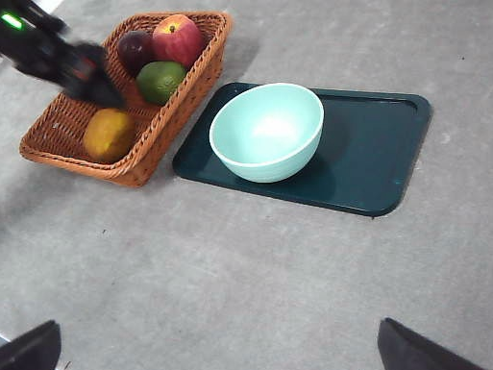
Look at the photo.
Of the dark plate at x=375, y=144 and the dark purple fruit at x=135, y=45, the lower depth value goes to the dark plate.
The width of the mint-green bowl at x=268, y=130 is five inches.
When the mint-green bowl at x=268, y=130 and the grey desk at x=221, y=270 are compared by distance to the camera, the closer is the grey desk.
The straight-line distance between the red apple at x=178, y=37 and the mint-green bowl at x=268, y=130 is seven inches.
